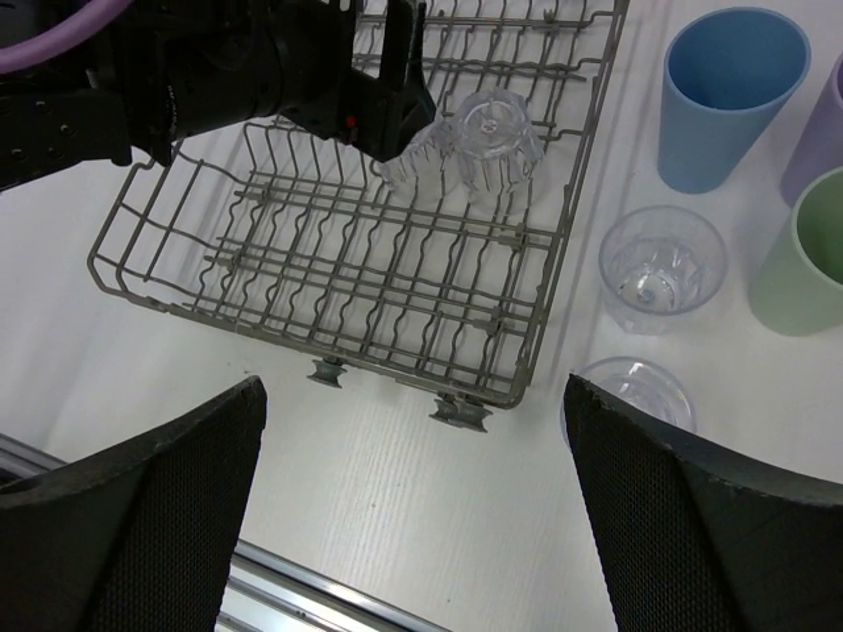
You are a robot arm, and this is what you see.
<question>Which way is the blue cup at pixel (731, 92) from the fingertips, left or right, and how far? A rough figure will do.</question>
<answer>Just about 25cm right.</answer>
<question>Which way is the lavender cup at pixel (823, 125) from the fingertips, left or right, and how far? A rough figure will do.</question>
<answer>Just about 27cm right.</answer>
<question>Which way is the rack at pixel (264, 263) from the fingertips, left or right, and how far? A rough figure will do.</question>
<answer>Just about 16cm left.</answer>
